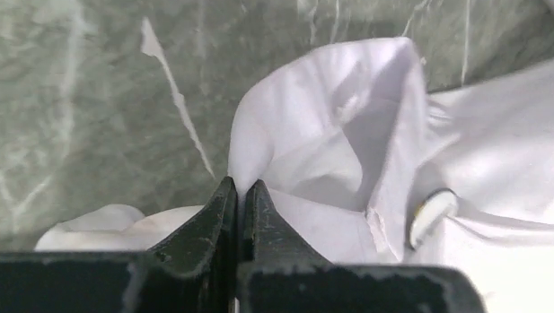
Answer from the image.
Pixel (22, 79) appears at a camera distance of 20.1 centimetres.
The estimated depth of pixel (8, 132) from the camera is 20.5 centimetres.
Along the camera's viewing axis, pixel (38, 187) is 21.4 centimetres out.
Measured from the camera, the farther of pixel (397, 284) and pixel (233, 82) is pixel (233, 82).
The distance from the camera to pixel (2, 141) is 20.5 centimetres.
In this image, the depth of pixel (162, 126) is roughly 22.7 centimetres.
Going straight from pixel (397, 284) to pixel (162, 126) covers 21.0 centimetres.
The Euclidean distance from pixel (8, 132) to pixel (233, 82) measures 12.8 centimetres.
